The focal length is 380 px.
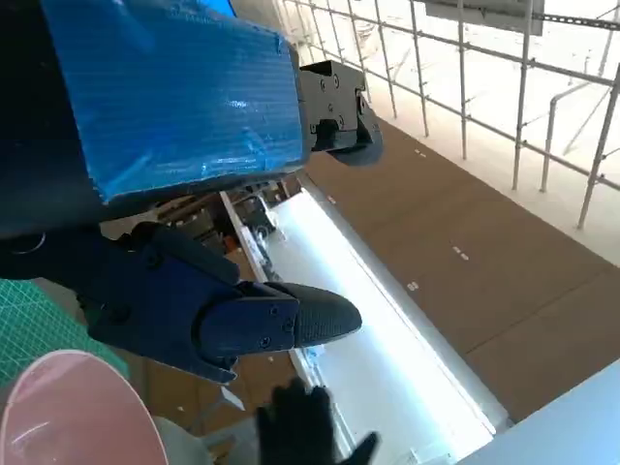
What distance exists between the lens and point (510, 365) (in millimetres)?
1625

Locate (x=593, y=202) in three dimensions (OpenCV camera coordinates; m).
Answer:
(1.867, -0.209, 2.467)

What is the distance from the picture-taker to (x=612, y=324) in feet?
5.266

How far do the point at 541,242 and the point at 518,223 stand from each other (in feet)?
0.607

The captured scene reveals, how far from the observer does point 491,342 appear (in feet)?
5.647

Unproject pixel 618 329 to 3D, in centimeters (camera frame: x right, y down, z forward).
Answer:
(130.4, 40.0, 158.3)

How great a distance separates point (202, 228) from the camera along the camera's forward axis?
321.2cm

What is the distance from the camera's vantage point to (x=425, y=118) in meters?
3.609

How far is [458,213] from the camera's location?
237.2 centimetres

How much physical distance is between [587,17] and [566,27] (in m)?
0.158

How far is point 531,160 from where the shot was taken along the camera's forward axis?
110.48 inches

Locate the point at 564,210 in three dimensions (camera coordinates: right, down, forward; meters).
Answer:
(1.759, -0.166, 2.592)

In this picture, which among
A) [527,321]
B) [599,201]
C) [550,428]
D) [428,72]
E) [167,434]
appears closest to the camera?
[550,428]

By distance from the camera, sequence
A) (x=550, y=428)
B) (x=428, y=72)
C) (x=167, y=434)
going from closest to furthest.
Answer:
1. (x=550, y=428)
2. (x=167, y=434)
3. (x=428, y=72)

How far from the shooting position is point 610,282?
1.736m

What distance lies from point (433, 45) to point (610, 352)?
278.4cm

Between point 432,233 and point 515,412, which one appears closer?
point 515,412

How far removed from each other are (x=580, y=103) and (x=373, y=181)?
4.616 ft

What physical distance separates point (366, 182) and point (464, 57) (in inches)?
51.26

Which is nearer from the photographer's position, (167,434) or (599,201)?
(167,434)

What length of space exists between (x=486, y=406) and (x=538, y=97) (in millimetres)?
2145

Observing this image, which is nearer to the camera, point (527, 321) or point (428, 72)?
point (527, 321)

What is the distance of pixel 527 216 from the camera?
2170 mm
